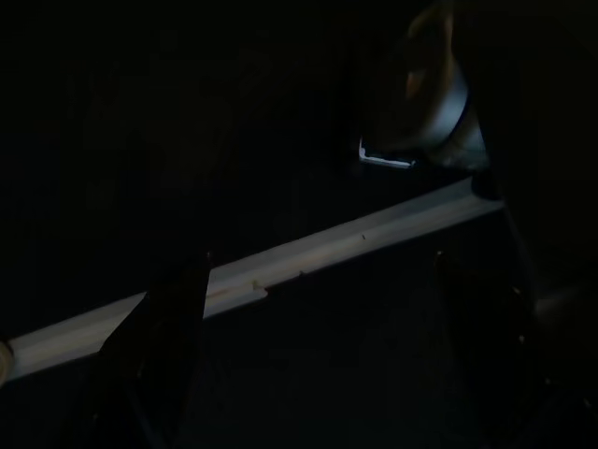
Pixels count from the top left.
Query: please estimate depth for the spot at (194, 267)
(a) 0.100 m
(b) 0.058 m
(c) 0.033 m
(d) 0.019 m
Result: a
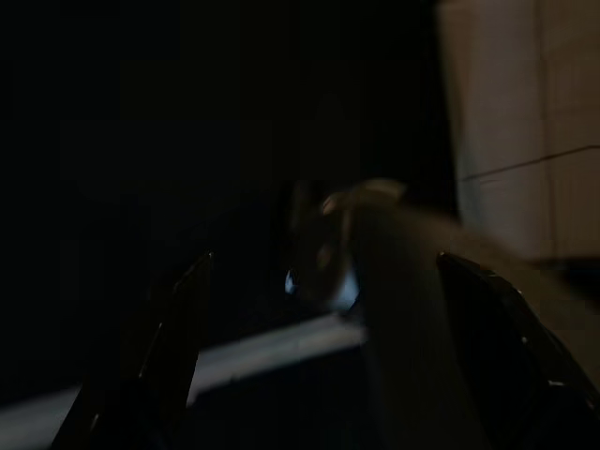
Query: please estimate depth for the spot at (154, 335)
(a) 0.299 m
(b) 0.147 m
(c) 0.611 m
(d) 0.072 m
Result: d
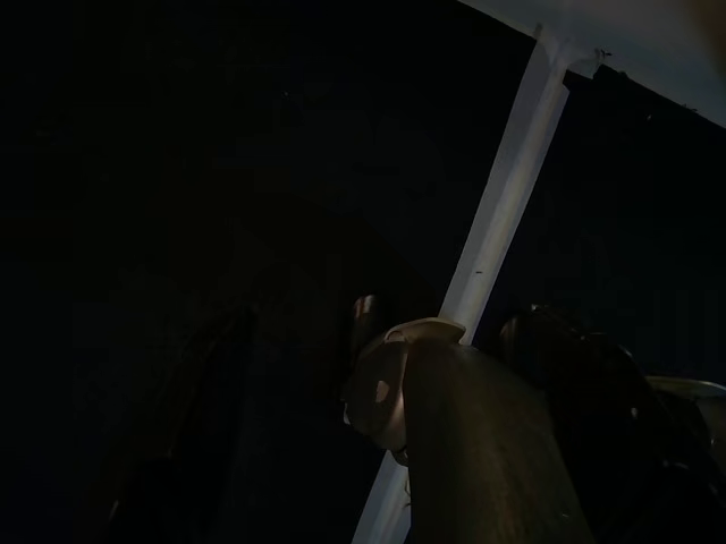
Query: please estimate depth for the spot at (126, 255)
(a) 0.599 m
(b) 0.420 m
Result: a
